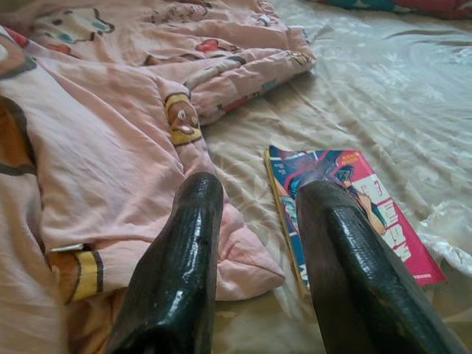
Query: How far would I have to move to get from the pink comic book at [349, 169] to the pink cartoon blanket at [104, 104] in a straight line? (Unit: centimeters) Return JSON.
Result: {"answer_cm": 30.6}
